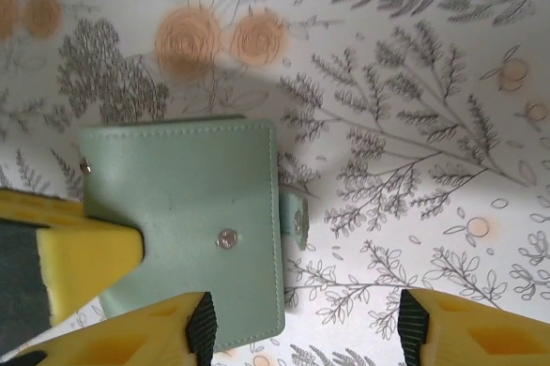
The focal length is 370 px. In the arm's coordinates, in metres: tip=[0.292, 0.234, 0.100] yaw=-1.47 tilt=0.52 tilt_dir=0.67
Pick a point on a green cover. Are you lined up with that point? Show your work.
Green cover: pixel (180, 181)
Spot straight below the gripper: (358, 239)
Gap right in the image ~ -0.066 m
Gap up in the image ~ 0.030 m
Image right, in the arm's axes = (cos(yaw), sin(yaw)) = (cos(-1.47), sin(-1.47)) = (0.101, -0.995)
Image up, in the arm's axes = (-sin(yaw), cos(yaw)) = (0.995, 0.101)
Move = gap right * image right + gap up * image up = -0.066 * (0.101, -0.995) + 0.030 * (0.995, 0.101) = (0.023, 0.069) m
New position = tip + move = (0.292, 0.234) + (0.023, 0.069) = (0.315, 0.303) m
Distance to move = sqrt(0.023**2 + 0.069**2) = 0.073 m
Lined up (within 0.02 m)? 0.073 >= 0.02, so no
